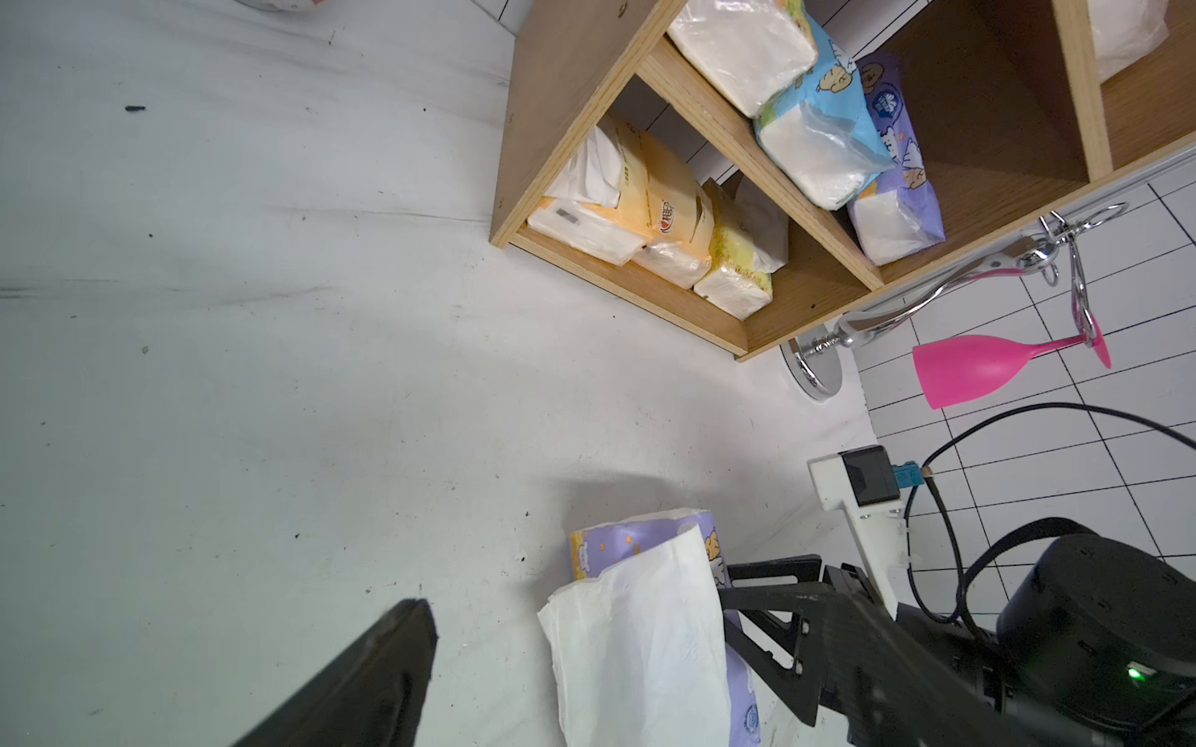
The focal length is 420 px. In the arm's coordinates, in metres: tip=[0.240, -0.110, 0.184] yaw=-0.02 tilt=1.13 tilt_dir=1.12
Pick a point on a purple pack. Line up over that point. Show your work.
Purple pack: pixel (600, 546)
Spot straight below the gripper: (389, 615)
Offset right in the image ≈ 0.097 m
Offset up in the image ≈ 0.034 m
Image right, in the arm's axes = (cos(yaw), sin(yaw)) = (cos(-0.02), sin(-0.02)) = (1.000, -0.020)
Image up, in the arm's axes = (-sin(yaw), cos(yaw)) = (0.020, 1.000)
Move = offset right × image right + offset up × image up = 0.097 × (1.000, -0.020) + 0.034 × (0.020, 1.000) = (0.098, 0.032) m
Target = tip + move = (0.240, -0.110) + (0.098, 0.032) = (0.338, -0.078) m
Distance to move = √(0.098² + 0.032²) = 0.103 m
Lined up to begin with (within 0.02 m)? 0.103 ≥ 0.02, so no
